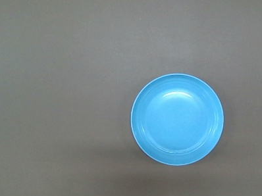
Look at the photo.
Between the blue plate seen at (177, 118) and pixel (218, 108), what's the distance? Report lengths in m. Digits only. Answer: 0.090
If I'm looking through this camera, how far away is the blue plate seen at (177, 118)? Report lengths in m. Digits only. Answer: 0.550
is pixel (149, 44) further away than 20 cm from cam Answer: yep
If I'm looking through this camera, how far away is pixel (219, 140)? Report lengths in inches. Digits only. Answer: 21.6
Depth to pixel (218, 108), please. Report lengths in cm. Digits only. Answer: 52.5
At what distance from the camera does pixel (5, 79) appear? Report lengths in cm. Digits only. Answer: 60.3
